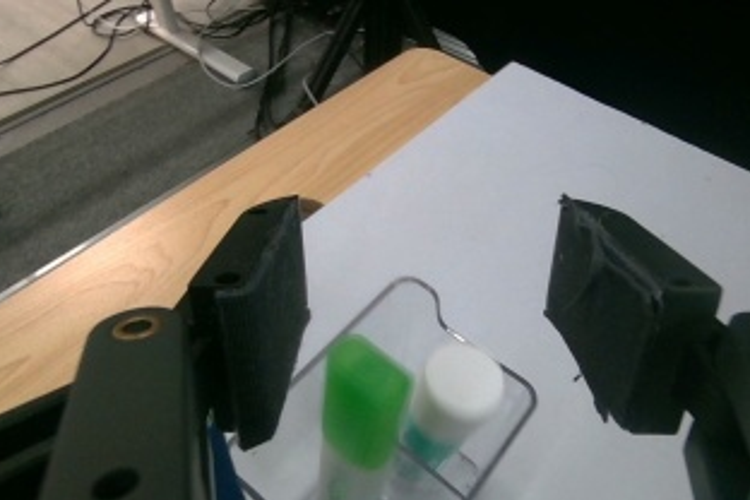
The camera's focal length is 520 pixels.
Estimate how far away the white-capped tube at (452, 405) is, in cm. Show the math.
Real span ≈ 2.4 cm
Edge pixels: (421, 374), (475, 429)
Span in pixels = √((475 - 421)² + (429 - 374)²) = 77 px
Depth = focal length × real span / span in pixels = 520 × 2.4 / 77 = 16.2 cm
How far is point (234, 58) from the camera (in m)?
1.609
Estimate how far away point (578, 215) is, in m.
0.108
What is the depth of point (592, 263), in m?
0.099
